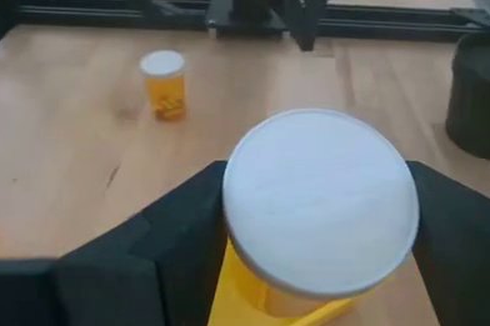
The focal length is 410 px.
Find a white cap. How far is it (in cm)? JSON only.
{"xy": [320, 204], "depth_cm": 9.5}
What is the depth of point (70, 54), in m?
0.55
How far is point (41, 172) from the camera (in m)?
0.39
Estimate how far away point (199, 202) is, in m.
0.08
